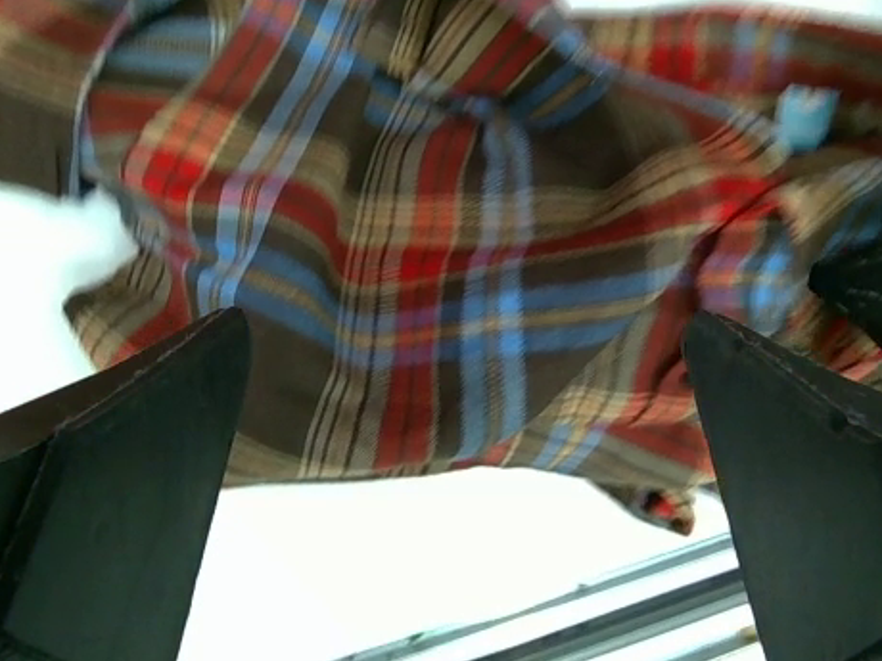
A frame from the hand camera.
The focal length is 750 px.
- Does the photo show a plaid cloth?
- Yep.
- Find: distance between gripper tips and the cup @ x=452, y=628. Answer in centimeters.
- I don't see any cup in this image.
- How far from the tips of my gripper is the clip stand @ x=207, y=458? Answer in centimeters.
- This image doesn't seem to have a clip stand in it.
